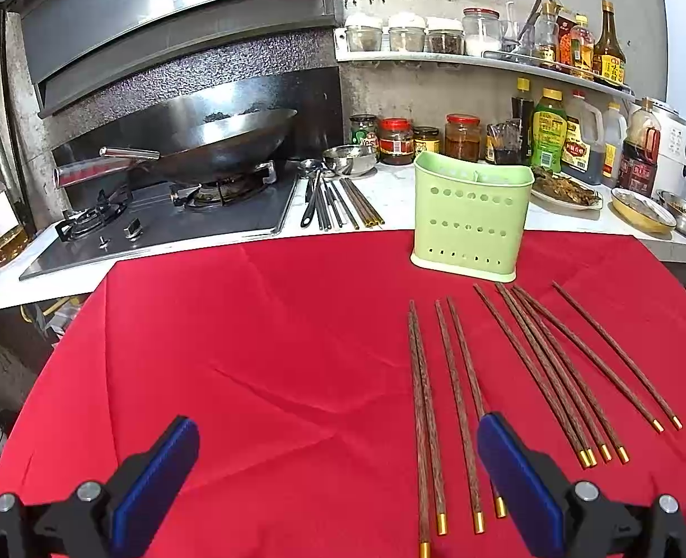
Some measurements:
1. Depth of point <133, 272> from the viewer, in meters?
0.503 m
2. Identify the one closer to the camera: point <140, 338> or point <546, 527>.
Point <546, 527>
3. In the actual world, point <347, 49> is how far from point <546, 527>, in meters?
0.830 m
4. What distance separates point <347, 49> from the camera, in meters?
0.653 m
